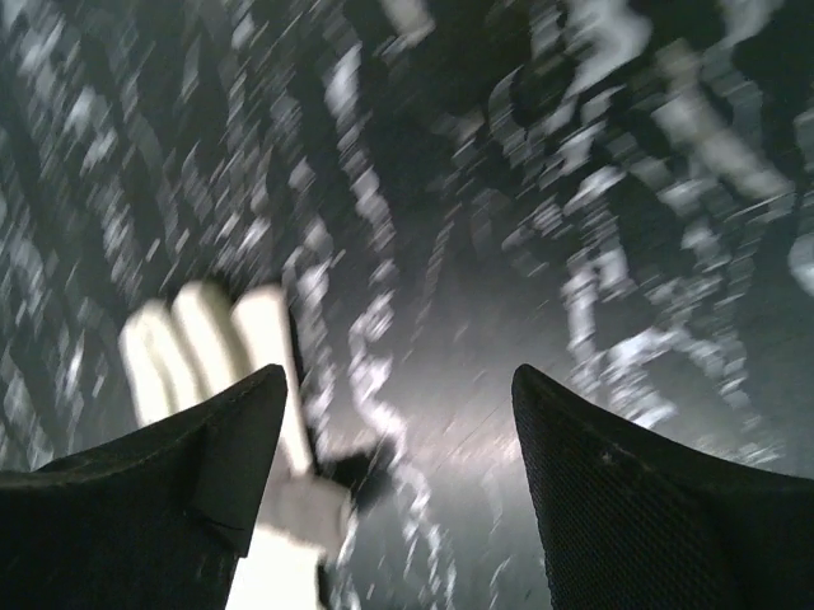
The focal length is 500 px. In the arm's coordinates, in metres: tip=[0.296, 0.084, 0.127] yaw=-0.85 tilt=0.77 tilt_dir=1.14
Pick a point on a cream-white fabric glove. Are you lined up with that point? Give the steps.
Cream-white fabric glove: at (187, 350)
Going straight down, the gripper lands at: (486, 313)
Error right in the image ≈ -0.192 m
Error up in the image ≈ -0.036 m
Image right, in the arm's axes = (cos(yaw), sin(yaw)) = (cos(-0.85), sin(-0.85)) = (0.660, -0.751)
Image up, in the arm's axes = (-sin(yaw), cos(yaw)) = (0.751, 0.660)
Move = error right × image right + error up × image up = -0.192 × (0.660, -0.751) + (-0.036) × (0.751, 0.660) = (-0.154, 0.120) m
Target = tip + move = (0.296, 0.084) + (-0.154, 0.120) = (0.142, 0.204) m
Distance to move = √((-0.154)² + 0.120²) = 0.195 m
Lined up (within 0.02 m)? 0.195 ≥ 0.02, so no
